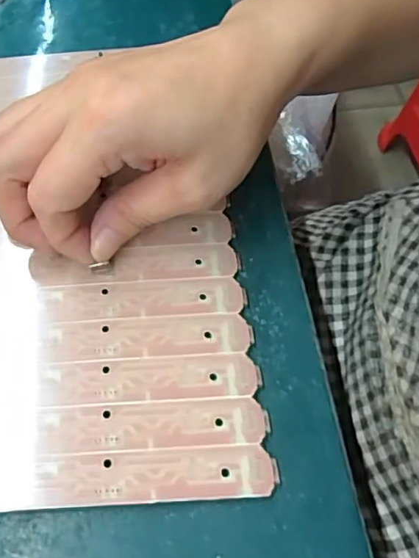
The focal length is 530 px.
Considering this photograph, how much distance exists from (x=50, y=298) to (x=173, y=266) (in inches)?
2.23

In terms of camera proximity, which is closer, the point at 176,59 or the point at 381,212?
the point at 176,59

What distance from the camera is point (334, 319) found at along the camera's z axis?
35.2 centimetres

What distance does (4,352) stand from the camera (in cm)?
21.9

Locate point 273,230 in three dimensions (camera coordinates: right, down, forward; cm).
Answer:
(3.0, -2.4, 26.1)

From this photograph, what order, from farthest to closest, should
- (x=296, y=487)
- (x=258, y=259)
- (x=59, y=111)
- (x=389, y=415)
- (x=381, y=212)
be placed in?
1. (x=381, y=212)
2. (x=389, y=415)
3. (x=258, y=259)
4. (x=296, y=487)
5. (x=59, y=111)

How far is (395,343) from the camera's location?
0.30m

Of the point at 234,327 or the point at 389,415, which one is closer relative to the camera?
the point at 234,327

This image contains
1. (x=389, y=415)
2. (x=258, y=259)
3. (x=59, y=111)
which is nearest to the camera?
(x=59, y=111)

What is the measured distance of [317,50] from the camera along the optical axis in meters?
0.22

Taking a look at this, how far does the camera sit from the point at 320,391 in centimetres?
22.6

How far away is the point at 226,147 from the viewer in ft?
0.65

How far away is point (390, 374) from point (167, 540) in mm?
144

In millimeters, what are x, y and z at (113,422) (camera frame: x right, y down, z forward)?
(-37, 54, 210)

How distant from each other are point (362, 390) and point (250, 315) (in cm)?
9.9

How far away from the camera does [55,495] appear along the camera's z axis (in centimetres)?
19.8

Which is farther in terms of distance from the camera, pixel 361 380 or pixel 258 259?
pixel 361 380

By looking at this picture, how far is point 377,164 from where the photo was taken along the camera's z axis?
1098mm

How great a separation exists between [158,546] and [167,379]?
0.06m

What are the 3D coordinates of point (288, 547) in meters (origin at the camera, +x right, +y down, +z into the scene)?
(0.025, 0.091, 0.203)

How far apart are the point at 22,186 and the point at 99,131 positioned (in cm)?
4.7

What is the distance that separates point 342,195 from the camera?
3.673 ft

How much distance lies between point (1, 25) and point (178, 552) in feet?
1.03
